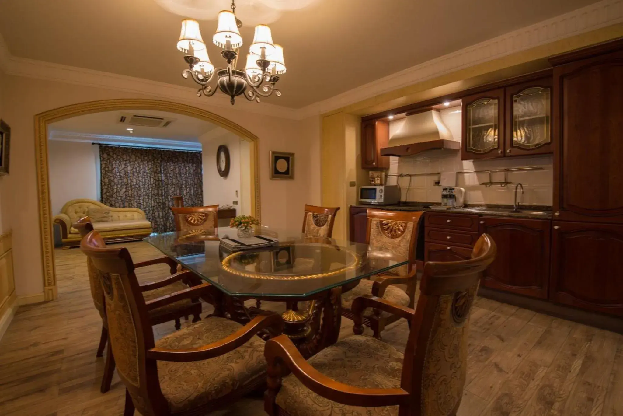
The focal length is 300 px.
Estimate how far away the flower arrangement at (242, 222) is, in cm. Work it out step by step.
Opposite edges: (230, 221), (259, 223)
True size: about 21.7 cm
Size in the image = sqrt((259 - 230)^2 + (223 - 221)^2) = 29 px
Distance = focal length * true size / size in the image = 300 * 21.7 / 29 = 224.5 cm
